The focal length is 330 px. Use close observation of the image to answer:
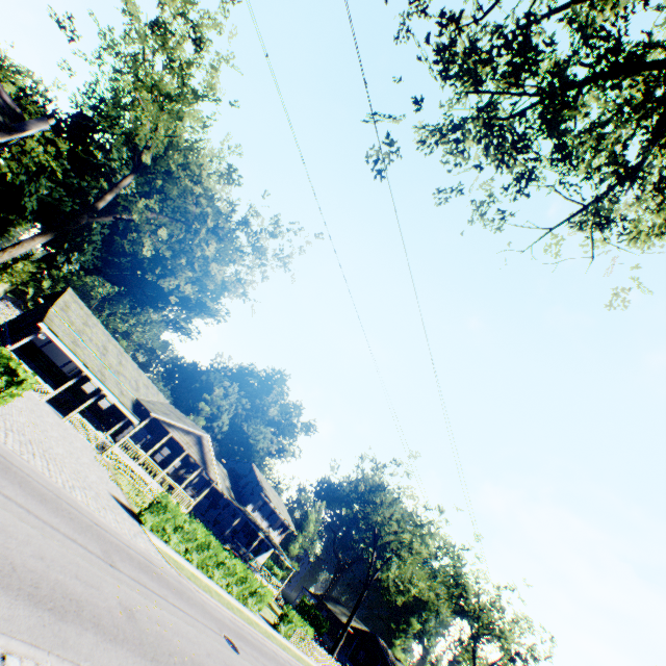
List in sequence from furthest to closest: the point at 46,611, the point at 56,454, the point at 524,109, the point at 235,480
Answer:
the point at 235,480, the point at 56,454, the point at 524,109, the point at 46,611

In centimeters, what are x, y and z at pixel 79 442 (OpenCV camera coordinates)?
(-1751, 759, 2302)

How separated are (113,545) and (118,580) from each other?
8.41 ft

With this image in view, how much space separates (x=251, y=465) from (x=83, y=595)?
45567 millimetres

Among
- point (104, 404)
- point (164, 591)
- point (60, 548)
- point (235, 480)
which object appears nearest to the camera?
point (60, 548)

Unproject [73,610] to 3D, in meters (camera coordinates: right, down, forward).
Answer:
(-6.13, 6.55, 7.86)

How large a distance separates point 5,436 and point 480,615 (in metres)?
76.1

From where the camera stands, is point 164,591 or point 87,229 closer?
point 164,591

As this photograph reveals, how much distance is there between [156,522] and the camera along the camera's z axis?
19500 millimetres

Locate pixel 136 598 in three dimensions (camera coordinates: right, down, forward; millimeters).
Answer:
(-6586, 8926, 11180)

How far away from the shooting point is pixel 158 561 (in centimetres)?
1641

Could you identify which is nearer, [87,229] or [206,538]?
[206,538]

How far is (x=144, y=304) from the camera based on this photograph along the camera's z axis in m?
62.5

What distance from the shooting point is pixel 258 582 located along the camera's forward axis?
2597 centimetres

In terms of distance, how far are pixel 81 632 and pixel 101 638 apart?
0.69 metres

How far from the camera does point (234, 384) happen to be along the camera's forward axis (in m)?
65.2

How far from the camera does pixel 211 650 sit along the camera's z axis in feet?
42.6

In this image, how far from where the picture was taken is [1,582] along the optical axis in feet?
21.9

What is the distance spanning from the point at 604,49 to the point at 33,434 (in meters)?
23.7

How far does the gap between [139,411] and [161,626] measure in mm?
22265

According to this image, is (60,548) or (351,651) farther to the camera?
(351,651)

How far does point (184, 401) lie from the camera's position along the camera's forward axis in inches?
2670

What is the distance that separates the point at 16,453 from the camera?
40.7ft
